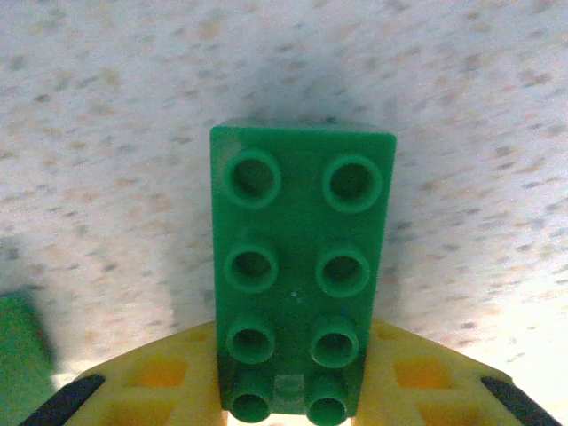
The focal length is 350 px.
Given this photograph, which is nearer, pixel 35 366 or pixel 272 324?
pixel 272 324

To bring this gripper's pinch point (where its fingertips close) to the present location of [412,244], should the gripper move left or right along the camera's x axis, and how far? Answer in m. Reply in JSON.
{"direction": "right", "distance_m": 0.031}

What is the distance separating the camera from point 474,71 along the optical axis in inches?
2.99

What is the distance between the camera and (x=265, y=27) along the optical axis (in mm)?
73

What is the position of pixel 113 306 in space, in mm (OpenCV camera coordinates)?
(-46, 25, 92)

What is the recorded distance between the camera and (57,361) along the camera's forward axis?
0.096 m

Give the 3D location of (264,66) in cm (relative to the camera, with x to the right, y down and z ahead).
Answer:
(-0.4, -3.2, 7.5)

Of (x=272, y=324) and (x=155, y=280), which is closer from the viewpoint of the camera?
(x=272, y=324)

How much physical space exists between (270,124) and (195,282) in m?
0.048

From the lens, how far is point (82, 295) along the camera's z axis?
0.297 feet

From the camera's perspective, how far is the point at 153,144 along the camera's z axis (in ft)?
0.261

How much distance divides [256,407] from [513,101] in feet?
0.289

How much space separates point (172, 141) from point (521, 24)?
0.264 ft

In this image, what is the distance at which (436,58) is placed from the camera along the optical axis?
2.96 inches

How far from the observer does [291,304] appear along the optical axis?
2.64 inches

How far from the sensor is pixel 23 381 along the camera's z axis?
88 millimetres

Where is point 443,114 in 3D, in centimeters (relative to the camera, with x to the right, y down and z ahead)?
(3.6, -2.2, 7.9)

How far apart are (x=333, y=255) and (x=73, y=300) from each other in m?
0.073

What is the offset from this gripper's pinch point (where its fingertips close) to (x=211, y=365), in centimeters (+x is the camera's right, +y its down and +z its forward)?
(-1.6, -0.4, -2.4)

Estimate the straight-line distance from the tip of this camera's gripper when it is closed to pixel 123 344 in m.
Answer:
0.046

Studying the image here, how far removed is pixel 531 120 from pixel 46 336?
5.33 inches

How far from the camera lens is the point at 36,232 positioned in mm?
86

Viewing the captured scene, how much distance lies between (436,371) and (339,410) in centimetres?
2.0
